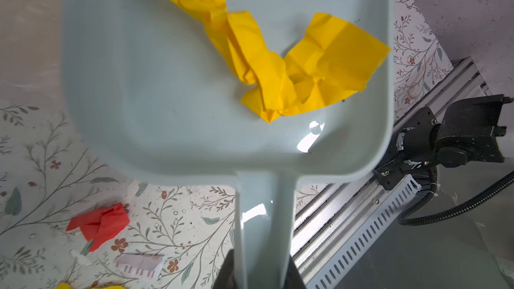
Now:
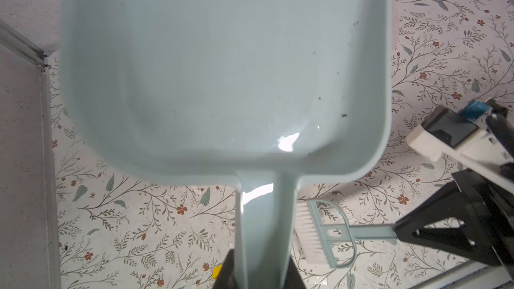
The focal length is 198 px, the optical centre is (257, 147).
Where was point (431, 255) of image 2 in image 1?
[307, 184]
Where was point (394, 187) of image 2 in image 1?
hidden
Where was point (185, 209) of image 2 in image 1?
out of view
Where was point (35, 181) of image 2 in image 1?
out of view
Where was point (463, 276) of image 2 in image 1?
[333, 192]
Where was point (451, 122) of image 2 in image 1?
moved
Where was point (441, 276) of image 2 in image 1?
[317, 199]
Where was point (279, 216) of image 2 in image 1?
moved
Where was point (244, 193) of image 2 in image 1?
moved
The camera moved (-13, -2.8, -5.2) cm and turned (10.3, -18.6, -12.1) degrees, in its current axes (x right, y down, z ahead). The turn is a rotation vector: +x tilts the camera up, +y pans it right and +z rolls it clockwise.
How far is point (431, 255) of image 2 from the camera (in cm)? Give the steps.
Same point in image 1: (307, 184)
Lens distortion: small, but non-square pixels can throw off triangulation
Depth by eye ≈ 34.0 cm
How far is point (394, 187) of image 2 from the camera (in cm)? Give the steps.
Same point in image 1: hidden, so can't triangulate
Depth by eye ≈ 37.1 cm
